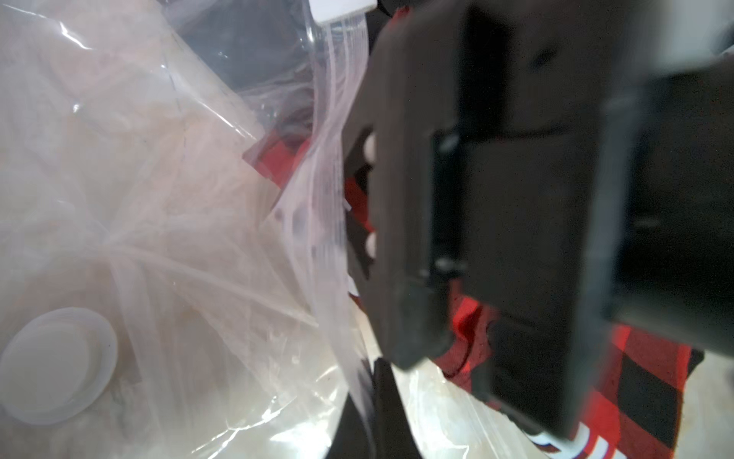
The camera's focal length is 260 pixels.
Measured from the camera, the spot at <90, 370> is 14.7 centimetres away.
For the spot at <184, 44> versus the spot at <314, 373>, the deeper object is the spot at <184, 44>.
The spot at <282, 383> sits 16.7 centimetres from the camera.
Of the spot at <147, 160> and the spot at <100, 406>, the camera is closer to the spot at <100, 406>.
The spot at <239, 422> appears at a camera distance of 15.7 centimetres.
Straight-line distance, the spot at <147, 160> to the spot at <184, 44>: 9.7 centimetres.
